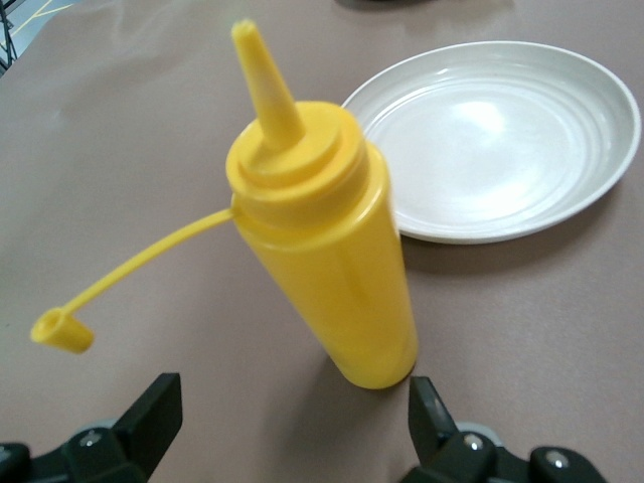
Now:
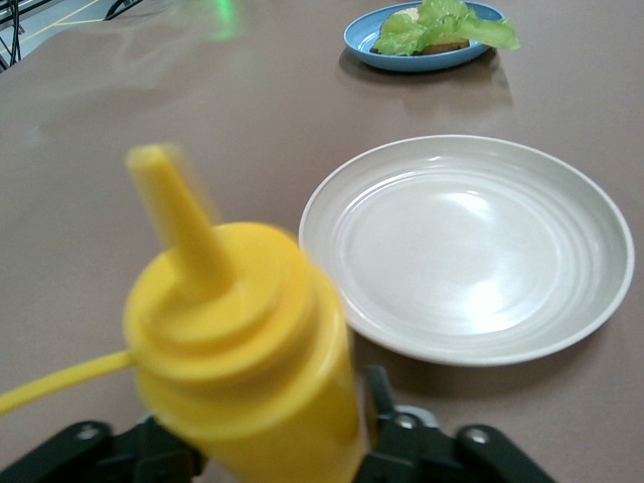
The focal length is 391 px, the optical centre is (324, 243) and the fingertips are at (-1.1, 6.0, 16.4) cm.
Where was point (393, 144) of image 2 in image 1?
[400, 64]
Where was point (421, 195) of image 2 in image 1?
[432, 109]
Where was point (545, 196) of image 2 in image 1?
[553, 88]
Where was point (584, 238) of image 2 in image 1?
[593, 120]
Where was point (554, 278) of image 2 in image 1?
[567, 160]
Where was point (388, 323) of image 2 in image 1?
[418, 218]
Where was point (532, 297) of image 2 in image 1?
[547, 179]
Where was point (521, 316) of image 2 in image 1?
[538, 196]
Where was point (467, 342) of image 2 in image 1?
[491, 224]
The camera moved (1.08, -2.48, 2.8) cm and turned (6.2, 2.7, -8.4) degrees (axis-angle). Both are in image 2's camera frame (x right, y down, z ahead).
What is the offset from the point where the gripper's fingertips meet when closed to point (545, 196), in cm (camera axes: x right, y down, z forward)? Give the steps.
Same point in image 1: (553, 88)
Lens distortion: small, but the shift is too small to rely on once the turn is undone
Depth by eye ~ 27.0 cm
Right of the camera ~ 15.5 cm
Down from the camera ~ -3.2 cm
Offset = (right, down, depth) - fingertips = (15.5, -3.2, 27.0) - (-1.1, 6.0, 16.4) = (16.6, -9.2, 10.6) cm
Between the fingers? no
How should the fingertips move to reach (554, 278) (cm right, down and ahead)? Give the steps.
Same point in image 1: (567, 160)
Lens distortion: small
With the camera's turn undone = (567, 160) rotated by (-6.2, -2.7, 8.4) degrees = (546, 238)
Disparity in y = 238 - 278 = -40 px
Pixels from centre = 238 - 243 = -5 px
Depth = (focal length * move down - pixels from centre * move ahead) / disparity = (391 * (-2.48) - (-5) * 2.8) / (-40) = (-969.68 - (-14)) / (-40) = -955.68 / (-40) = 23.9 cm
Right of the camera ~ 14.3 cm
Down from the camera ~ 2.2 cm
Offset = (right, down, depth) - fingertips = (14.3, 2.2, 23.9) - (-1.1, 6.0, 16.4) = (15.4, -3.8, 7.5) cm
Between the fingers? no
